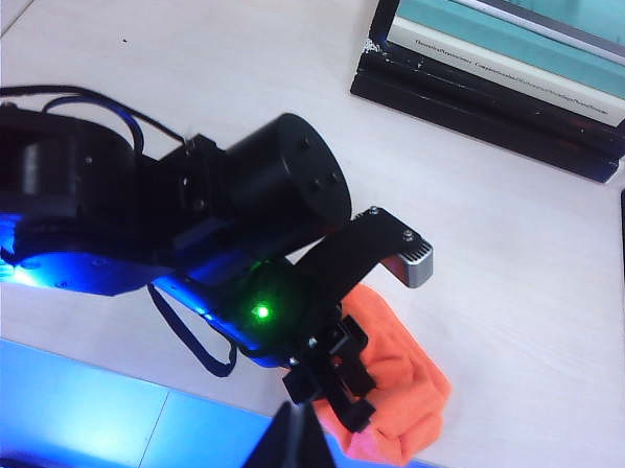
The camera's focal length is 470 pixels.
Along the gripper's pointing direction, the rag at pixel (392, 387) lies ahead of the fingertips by 16.2 centimetres.
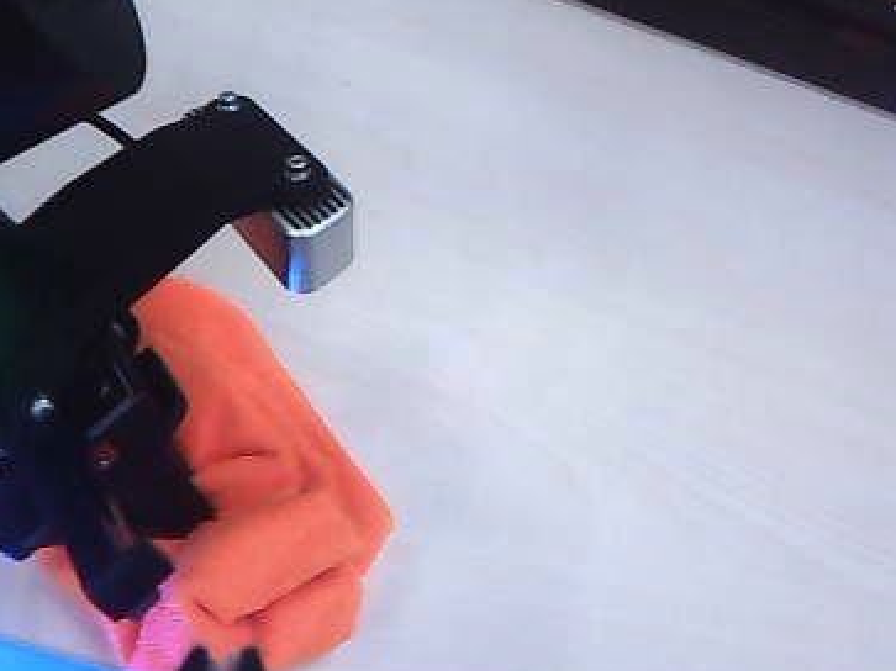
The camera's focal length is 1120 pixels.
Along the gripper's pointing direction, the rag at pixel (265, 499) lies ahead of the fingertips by 19.2 centimetres.
